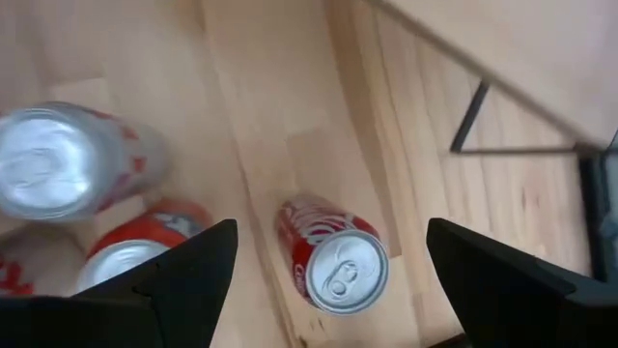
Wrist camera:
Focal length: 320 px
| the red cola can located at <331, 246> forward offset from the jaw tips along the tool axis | 0.064 meters |
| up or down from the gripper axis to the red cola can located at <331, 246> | down |
